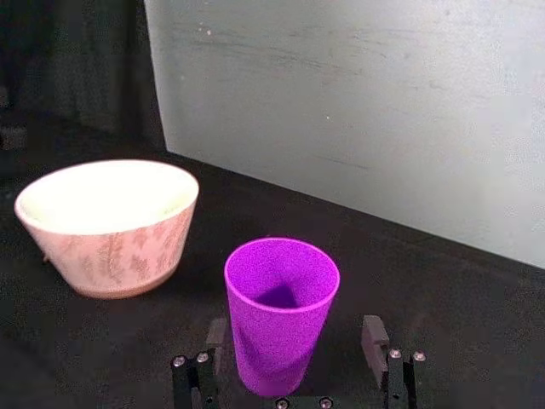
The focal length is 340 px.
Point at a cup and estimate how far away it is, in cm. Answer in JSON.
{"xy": [283, 281], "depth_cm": 22.8}
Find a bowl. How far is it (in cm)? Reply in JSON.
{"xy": [108, 221], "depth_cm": 32.8}
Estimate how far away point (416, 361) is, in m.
0.130
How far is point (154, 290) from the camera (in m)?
0.285
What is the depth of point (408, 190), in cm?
69.8
